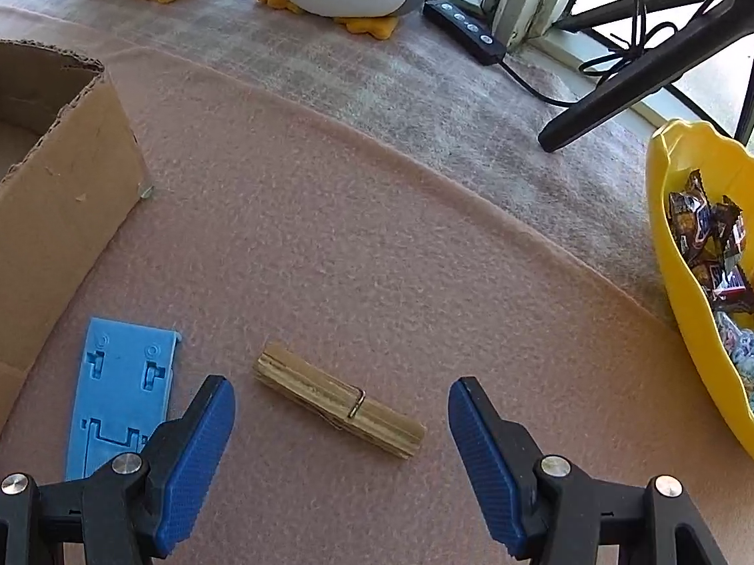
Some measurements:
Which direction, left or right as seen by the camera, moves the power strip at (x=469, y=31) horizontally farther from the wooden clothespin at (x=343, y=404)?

right

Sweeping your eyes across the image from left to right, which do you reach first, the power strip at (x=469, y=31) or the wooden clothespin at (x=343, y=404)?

the wooden clothespin

